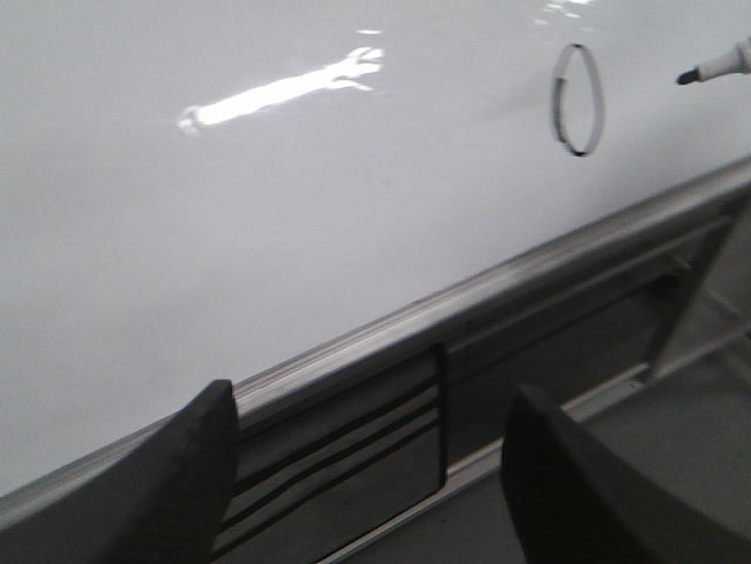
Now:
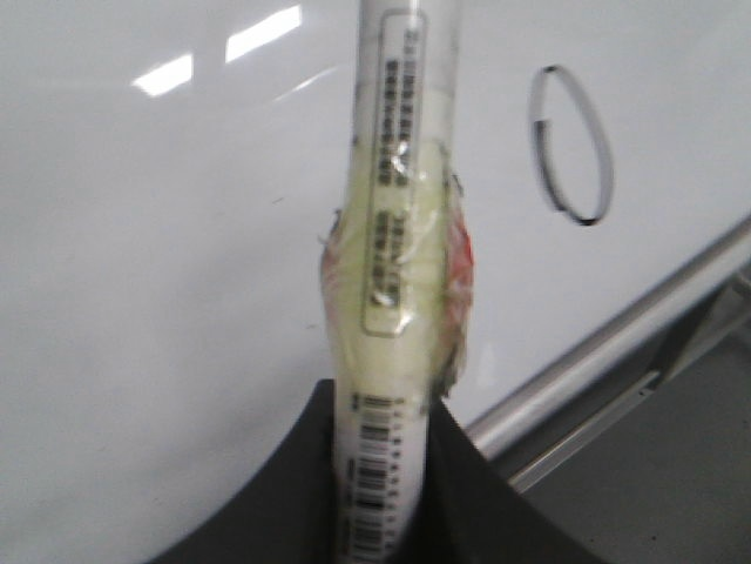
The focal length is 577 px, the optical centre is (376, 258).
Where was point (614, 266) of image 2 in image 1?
[600, 190]
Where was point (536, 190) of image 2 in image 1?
[549, 124]
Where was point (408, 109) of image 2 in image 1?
out of view
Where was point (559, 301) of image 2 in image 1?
[558, 206]
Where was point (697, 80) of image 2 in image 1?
[671, 70]
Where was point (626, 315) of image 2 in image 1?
[606, 229]
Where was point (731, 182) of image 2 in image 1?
[694, 149]
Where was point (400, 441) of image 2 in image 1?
moved
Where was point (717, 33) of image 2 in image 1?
[688, 40]
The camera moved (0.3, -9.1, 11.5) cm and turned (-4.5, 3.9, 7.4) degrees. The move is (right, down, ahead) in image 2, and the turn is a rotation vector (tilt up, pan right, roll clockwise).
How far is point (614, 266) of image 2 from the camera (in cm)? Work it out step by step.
Match in image 1: (600, 190)
Lens distortion: small
Without the rotation = (600, 190) rotated by (4.5, -3.9, -7.4) degrees = (545, 120)
Shift in y = 120 - 266 = -146 px
Pixels from centre = 120 - 258 = -138 px
Depth = (focal length * move down - pixels from centre * move ahead) / shift = (577 * (-9.1) - (-138) * 11.5) / (-146) = (-5250.7 - (-1587)) / (-146) = -3663.7 / (-146) = 25.1 cm
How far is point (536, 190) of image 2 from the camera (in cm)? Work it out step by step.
Match in image 1: (549, 124)
Lens distortion: small
Without the rotation = (549, 124) rotated by (4.5, -3.9, -7.4) degrees = (489, 59)
Shift in y = 59 - 190 = -131 px
Pixels from centre = 59 - 258 = -199 px
Depth = (focal length * move down - pixels from centre * move ahead) / shift = (577 * (-9.1) - (-199) * 11.5) / (-131) = (-5250.7 - (-2288.5)) / (-131) = -2962.2 / (-131) = 22.6 cm
